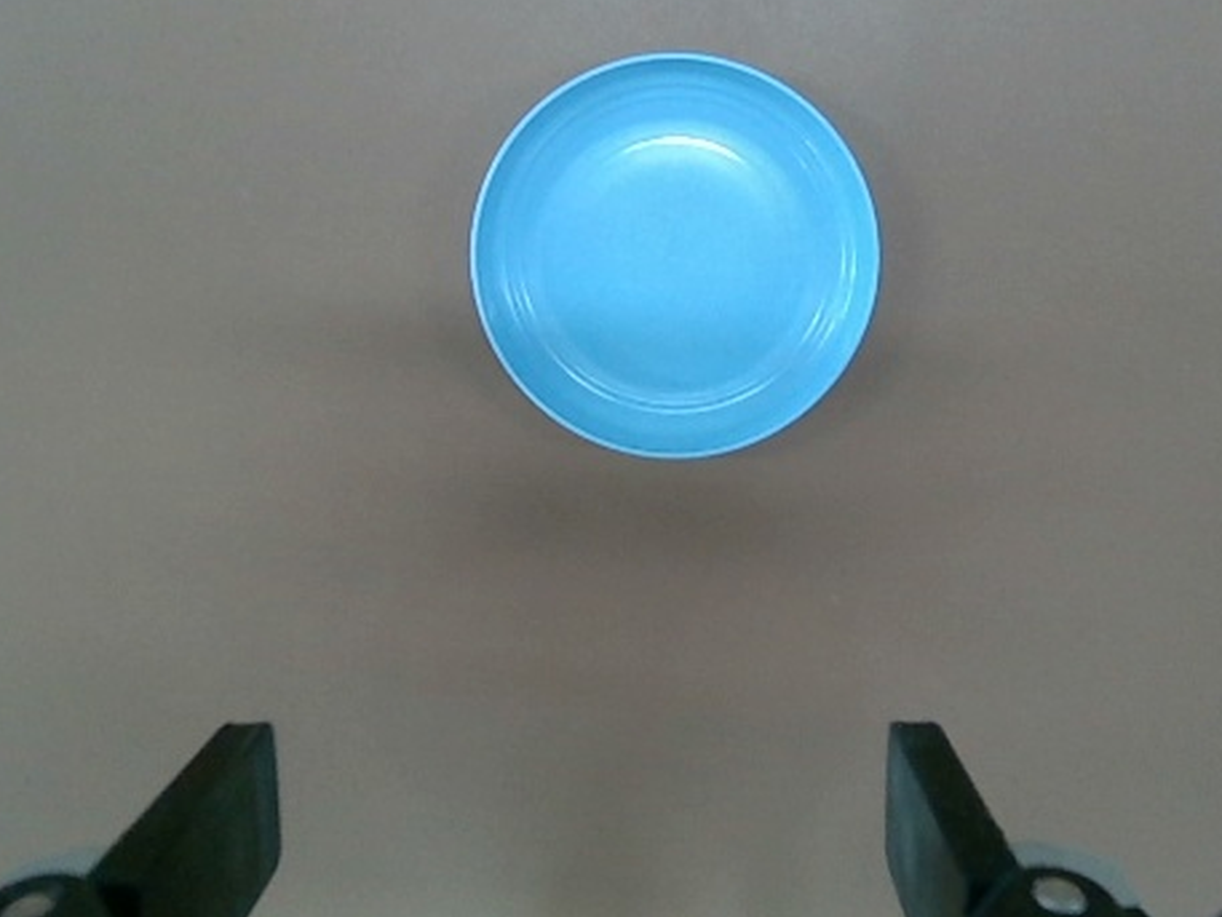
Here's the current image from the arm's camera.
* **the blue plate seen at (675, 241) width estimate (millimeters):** 196
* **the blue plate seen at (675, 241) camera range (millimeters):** 516
